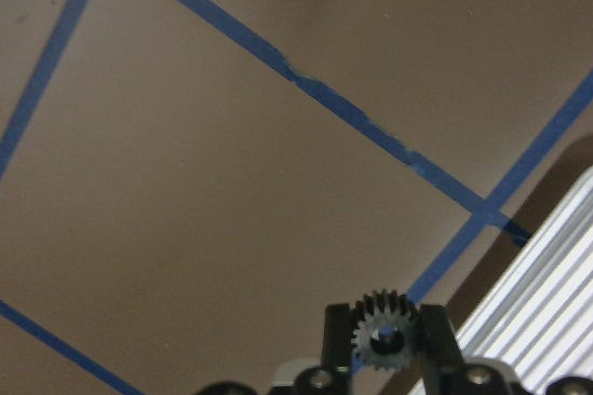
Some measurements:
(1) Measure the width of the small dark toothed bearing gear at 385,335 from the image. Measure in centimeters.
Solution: 2
